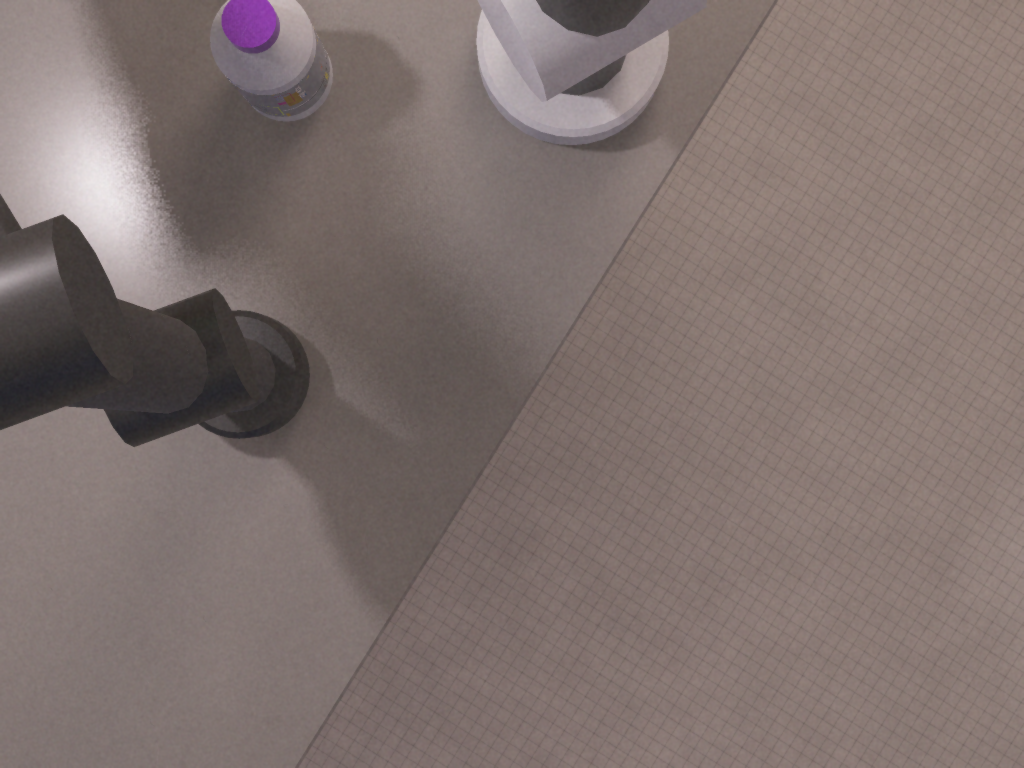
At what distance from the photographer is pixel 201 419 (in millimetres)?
686

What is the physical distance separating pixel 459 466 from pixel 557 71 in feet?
0.92

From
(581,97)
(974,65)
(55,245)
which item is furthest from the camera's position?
(974,65)

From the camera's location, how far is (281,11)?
78.2cm

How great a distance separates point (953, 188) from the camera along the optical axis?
158.7 cm

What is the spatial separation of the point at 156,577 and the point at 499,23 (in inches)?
16.10

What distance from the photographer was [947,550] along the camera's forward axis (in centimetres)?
158.2

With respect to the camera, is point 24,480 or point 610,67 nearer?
point 610,67

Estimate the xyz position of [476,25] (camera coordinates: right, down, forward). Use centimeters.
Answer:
(-2.3, -22.9, 88.8)

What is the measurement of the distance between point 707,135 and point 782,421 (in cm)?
33.7

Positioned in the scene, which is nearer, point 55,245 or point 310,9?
point 55,245

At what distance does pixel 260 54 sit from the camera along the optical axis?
2.549 ft

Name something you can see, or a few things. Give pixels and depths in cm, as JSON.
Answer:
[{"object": "bottle", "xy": [272, 57], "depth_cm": 78.1}]

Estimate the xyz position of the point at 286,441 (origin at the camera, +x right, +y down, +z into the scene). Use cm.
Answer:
(-14.3, 3.7, 88.5)

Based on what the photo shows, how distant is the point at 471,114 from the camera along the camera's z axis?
2.911 ft

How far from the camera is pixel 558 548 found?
1.58 m

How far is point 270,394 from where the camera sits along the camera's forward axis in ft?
2.79

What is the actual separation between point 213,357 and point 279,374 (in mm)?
189
